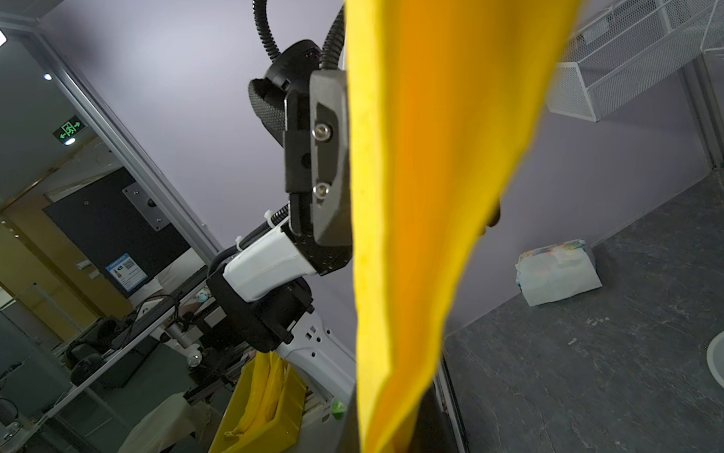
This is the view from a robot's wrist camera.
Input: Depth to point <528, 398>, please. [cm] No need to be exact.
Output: 56 cm.
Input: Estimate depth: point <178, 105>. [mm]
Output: 669 mm.
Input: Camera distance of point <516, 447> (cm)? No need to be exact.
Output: 52 cm.
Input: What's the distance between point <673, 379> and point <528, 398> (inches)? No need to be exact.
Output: 8 in.
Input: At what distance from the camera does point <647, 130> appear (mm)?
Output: 661 mm.
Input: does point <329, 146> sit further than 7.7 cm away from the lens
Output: Yes.
